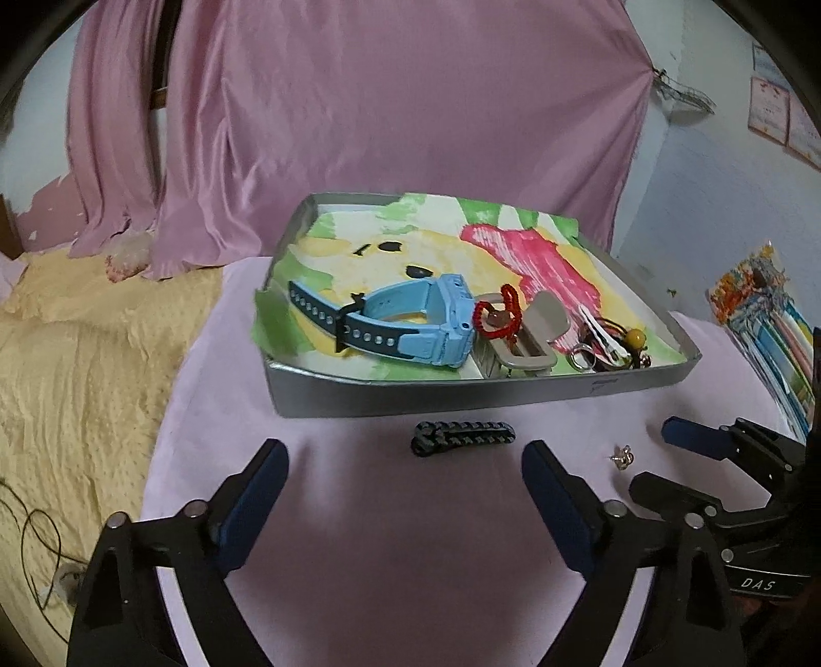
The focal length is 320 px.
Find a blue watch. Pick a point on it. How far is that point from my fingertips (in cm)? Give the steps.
Where the fingertips would meet: pixel (405, 439), depth ≈ 13.1 cm
Blue watch: pixel (360, 325), depth ≈ 15.2 cm
Ahead = object depth - fingertip depth = 15.2 - 13.1 = 2.1 cm
Right of the fingertips ≈ -2.2 cm
Down from the fingertips ≈ -5.0 cm
Straight-line distance = √(ahead² + right² + down²) = √(2.1² + (-2.2)² + (-5.0)²) = 5.9 cm
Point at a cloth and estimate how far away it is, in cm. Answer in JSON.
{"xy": [386, 556], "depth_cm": 10.8}
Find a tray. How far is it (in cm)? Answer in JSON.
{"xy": [300, 392], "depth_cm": 13.1}
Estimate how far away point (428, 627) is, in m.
0.088
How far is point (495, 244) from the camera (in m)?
0.319
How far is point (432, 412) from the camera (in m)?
0.160
